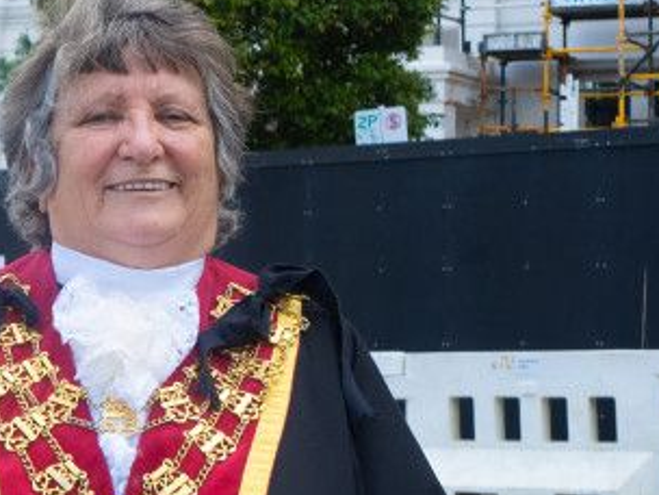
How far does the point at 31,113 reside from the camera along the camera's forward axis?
310 centimetres

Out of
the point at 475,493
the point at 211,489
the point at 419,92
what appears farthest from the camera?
the point at 419,92

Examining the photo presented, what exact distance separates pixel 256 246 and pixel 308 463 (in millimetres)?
13099

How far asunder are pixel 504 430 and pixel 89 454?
11.0m

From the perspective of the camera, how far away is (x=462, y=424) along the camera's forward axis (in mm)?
14023

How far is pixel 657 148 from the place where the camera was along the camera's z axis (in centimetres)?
1377

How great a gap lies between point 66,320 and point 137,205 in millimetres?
204

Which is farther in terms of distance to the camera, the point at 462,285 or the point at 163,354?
the point at 462,285

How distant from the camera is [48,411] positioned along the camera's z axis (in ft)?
9.44

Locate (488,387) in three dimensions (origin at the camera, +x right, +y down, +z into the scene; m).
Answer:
(1.05, 0.93, 13.65)

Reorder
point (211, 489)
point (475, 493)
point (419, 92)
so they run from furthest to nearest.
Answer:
point (419, 92), point (475, 493), point (211, 489)

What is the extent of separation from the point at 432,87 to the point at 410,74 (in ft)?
4.58

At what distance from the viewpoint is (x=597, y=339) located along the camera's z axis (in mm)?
13988

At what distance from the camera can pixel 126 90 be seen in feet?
9.80

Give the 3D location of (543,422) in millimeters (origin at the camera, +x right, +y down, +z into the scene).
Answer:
(1381, 1138, 13412)

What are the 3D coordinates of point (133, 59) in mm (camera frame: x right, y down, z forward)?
(-294, -283, 2991)

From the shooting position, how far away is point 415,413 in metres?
13.9

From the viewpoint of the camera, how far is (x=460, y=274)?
1461 centimetres

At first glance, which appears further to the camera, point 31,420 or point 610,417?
point 610,417

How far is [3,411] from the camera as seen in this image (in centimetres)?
286

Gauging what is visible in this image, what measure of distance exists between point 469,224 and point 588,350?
1.40 meters

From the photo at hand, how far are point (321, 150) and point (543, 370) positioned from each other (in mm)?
3036

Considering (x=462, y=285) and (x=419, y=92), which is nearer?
(x=462, y=285)
